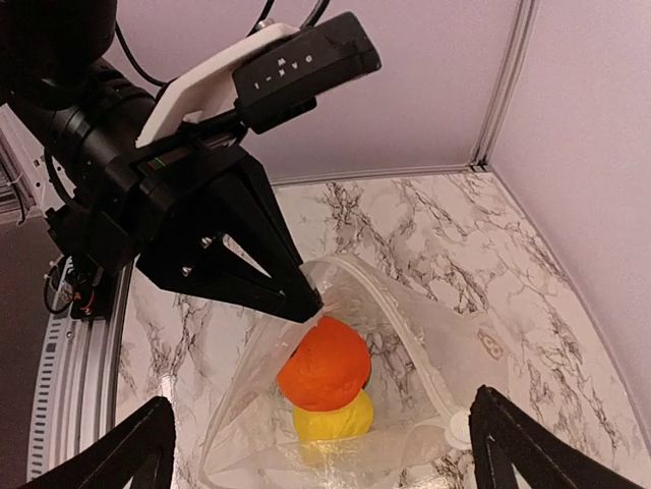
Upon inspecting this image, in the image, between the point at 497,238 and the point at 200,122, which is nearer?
the point at 200,122

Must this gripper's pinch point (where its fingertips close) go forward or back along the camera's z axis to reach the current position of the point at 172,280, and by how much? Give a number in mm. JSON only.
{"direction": "forward", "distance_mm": 62}

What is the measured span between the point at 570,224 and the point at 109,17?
0.670 meters

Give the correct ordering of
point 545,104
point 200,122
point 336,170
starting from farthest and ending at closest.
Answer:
1. point 336,170
2. point 545,104
3. point 200,122

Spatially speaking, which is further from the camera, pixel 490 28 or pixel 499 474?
pixel 490 28

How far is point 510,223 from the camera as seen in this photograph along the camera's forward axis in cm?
58.1

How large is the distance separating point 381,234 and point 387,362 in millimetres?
215

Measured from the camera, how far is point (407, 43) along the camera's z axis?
543 millimetres

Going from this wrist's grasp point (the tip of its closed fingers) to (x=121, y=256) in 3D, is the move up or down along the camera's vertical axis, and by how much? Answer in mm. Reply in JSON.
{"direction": "up", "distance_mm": 46}

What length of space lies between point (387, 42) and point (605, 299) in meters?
0.572

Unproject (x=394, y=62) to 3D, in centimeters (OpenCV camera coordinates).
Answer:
(13.9, -32.2, 56.7)

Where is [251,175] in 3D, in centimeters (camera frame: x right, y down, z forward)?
(-3.0, -3.0, 15.6)

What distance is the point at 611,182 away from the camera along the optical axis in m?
0.407

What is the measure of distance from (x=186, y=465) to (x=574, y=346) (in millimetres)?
547

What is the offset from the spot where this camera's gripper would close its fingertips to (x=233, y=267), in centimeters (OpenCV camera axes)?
(-4.4, -3.9, 8.1)

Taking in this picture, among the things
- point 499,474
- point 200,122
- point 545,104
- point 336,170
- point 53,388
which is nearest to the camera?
point 499,474

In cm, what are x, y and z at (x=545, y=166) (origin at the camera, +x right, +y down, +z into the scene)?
(43.0, -14.1, 55.4)

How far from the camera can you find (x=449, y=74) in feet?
1.968

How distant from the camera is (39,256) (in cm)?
49.9

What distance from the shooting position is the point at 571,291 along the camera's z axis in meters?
0.479

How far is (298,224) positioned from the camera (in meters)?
0.565

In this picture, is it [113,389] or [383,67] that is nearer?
[113,389]

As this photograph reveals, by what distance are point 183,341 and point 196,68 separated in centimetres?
38.7

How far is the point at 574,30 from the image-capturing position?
0.410 metres

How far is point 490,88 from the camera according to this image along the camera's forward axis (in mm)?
634

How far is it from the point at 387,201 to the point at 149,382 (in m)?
0.473

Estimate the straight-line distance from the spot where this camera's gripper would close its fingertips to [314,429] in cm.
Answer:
20.0
